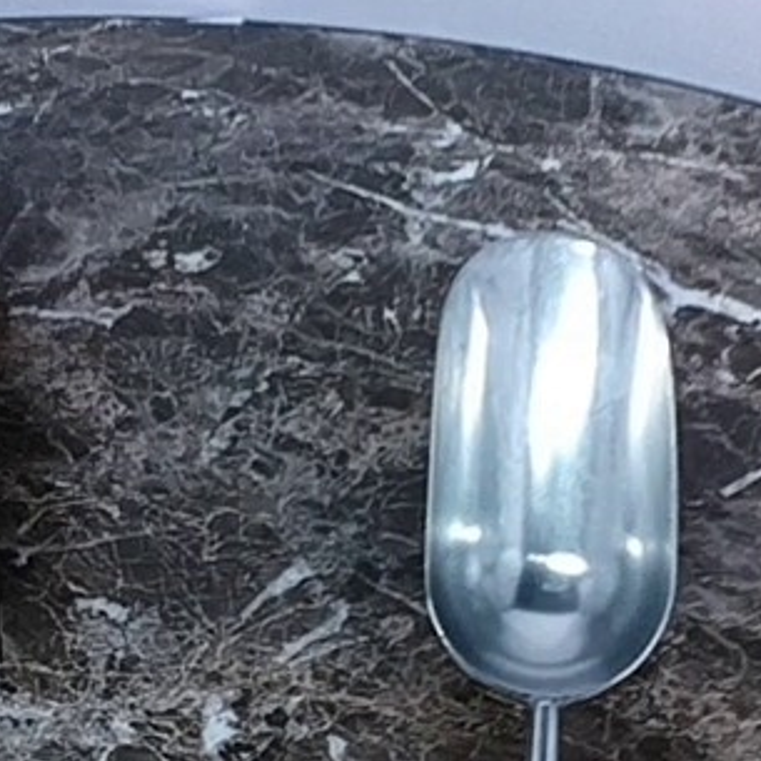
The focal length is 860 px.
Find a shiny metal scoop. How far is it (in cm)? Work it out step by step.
Position in the image: (552, 487)
Opposite edges: (431, 605), (670, 612)
Apparent span = √((670 − 431)² + (612 − 605)²) = 239 px
Real span ≈ 5.4 cm
Depth = focal length × real span ÷ apparent span = 860 × 5.4 ÷ 239 = 19.4 cm
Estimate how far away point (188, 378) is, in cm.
26.2
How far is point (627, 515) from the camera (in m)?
0.186
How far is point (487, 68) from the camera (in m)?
0.357
